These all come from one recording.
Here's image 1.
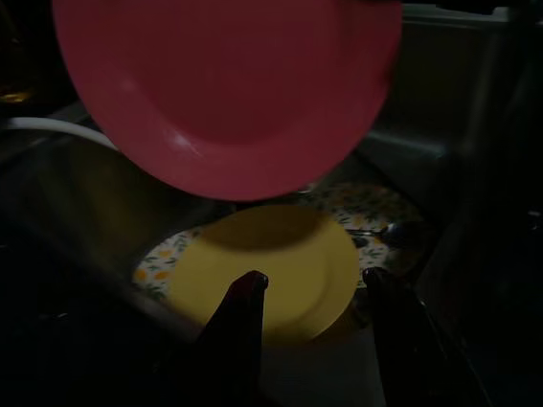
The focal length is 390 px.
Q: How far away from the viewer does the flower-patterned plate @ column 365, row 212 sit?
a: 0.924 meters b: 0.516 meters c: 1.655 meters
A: b
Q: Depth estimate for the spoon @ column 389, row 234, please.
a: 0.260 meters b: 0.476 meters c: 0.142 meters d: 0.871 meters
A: b
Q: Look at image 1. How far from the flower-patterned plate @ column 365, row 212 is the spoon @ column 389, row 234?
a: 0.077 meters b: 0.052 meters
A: b
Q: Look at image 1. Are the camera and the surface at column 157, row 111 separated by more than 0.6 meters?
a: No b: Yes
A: a
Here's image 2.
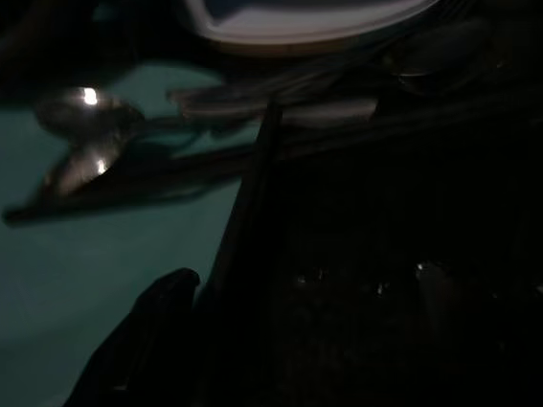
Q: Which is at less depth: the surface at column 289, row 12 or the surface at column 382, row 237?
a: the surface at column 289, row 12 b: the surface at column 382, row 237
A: b
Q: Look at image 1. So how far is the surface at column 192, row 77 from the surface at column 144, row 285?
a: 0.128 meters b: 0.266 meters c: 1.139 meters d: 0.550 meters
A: b
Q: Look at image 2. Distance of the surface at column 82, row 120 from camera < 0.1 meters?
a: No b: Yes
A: a
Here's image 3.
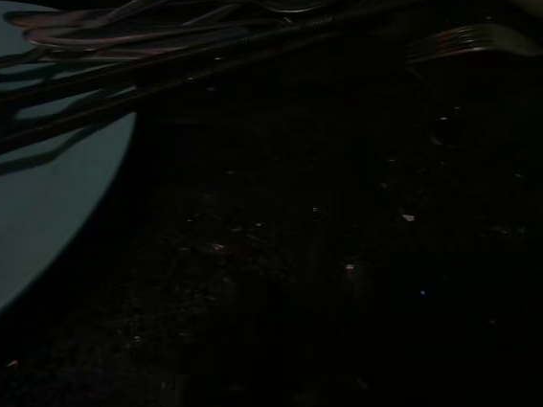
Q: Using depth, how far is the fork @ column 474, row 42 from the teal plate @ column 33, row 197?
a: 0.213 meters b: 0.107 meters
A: a
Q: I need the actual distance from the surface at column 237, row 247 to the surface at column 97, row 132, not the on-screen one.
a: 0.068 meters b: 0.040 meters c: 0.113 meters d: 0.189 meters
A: a
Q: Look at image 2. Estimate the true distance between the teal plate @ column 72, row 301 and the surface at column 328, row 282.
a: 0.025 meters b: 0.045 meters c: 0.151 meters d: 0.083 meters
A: d
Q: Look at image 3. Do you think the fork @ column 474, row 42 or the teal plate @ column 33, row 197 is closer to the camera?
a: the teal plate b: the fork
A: a
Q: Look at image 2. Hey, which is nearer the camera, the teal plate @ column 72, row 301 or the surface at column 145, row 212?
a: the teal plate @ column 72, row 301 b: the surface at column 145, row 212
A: a
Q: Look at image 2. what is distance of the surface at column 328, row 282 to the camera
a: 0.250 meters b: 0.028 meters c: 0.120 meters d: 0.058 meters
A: c
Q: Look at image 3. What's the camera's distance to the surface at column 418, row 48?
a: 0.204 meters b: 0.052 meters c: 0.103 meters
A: a
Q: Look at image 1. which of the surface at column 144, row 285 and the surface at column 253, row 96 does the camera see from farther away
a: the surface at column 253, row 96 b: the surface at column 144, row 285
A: b
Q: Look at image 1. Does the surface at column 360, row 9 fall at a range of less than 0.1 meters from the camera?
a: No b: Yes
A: a
